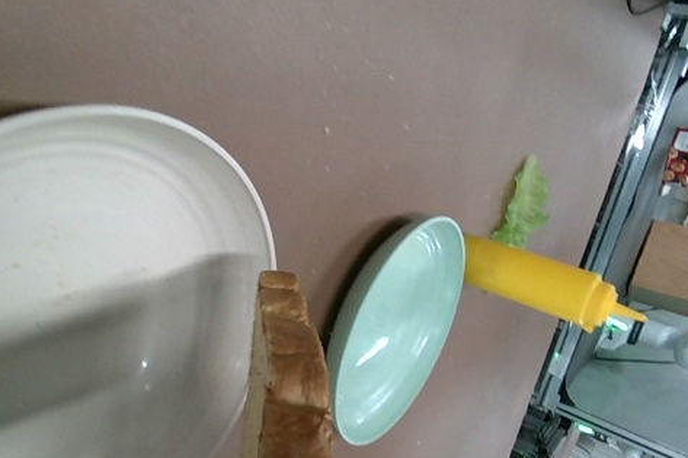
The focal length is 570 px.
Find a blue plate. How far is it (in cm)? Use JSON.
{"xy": [393, 323], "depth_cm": 48.2}
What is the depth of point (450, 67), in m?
0.42
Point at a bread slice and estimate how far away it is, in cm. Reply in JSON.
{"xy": [290, 425], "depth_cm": 13.7}
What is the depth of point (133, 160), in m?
0.21
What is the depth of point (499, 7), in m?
0.45
